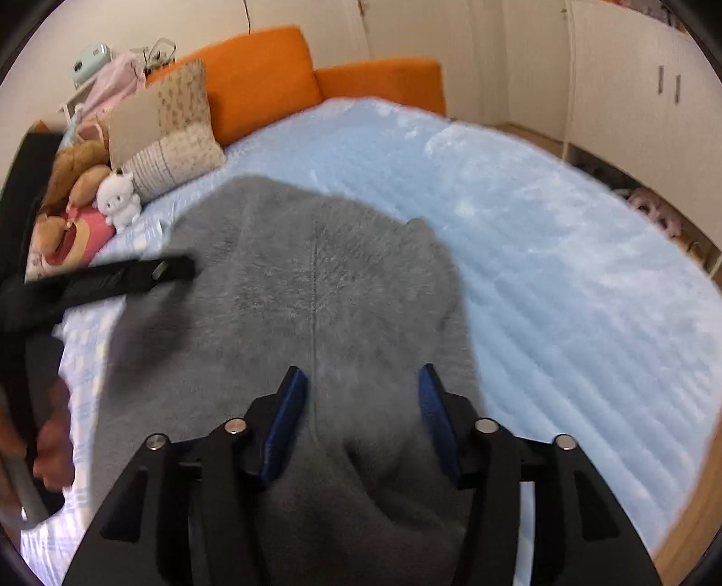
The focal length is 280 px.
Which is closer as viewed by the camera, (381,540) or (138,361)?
(381,540)

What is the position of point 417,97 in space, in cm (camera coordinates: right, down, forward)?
(12.9, -45.0, 51.9)

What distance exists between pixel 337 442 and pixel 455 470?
48mm

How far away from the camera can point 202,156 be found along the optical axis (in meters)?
0.59

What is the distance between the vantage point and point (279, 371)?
12.0 centimetres

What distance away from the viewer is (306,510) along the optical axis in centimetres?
6.8

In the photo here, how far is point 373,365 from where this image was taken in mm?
116

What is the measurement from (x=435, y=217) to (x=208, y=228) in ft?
0.59

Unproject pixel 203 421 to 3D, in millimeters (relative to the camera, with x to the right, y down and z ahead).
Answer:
(-76, 61, 109)

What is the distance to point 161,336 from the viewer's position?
142 millimetres

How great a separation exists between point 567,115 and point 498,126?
0.61 metres

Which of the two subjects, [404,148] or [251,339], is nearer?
[251,339]

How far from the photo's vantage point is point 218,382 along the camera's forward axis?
0.399ft

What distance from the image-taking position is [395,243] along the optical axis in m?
0.15

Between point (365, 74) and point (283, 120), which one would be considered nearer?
point (365, 74)

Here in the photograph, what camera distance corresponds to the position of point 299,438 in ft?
0.29

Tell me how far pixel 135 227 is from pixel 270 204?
57.9 centimetres
